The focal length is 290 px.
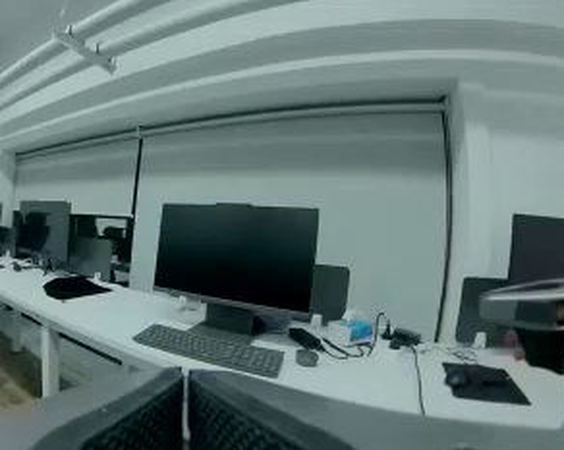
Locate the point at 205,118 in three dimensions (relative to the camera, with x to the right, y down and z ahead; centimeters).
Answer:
(-43.4, -64.8, 166.5)

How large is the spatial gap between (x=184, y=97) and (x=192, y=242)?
3.182ft

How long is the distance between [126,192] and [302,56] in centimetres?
138.9

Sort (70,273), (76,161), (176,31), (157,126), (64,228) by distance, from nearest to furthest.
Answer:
(176,31)
(64,228)
(70,273)
(157,126)
(76,161)

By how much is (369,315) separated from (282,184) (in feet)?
2.531

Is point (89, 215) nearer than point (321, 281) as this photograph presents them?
No

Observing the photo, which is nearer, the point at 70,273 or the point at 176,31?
the point at 176,31

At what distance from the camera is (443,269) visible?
4.439 ft

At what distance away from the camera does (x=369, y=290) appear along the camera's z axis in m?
1.416

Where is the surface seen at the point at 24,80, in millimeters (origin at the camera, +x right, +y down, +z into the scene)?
(-1965, -1222, 1579)

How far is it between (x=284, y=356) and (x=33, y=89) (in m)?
2.287

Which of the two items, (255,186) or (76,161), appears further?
(76,161)

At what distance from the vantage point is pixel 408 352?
0.960 meters

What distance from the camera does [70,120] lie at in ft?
5.718

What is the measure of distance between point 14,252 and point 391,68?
9.169 feet

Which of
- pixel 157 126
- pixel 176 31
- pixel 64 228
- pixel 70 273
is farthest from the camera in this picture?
pixel 157 126

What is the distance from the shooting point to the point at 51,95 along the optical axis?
5.561 ft

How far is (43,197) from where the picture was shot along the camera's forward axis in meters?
2.056

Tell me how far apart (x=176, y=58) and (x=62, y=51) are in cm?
65.1

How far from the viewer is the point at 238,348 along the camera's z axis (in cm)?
80.1

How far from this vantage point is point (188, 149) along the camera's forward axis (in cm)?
170.4

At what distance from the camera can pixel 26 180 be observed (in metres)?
2.164

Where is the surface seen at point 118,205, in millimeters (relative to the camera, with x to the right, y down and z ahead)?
(-1114, -139, 1799)
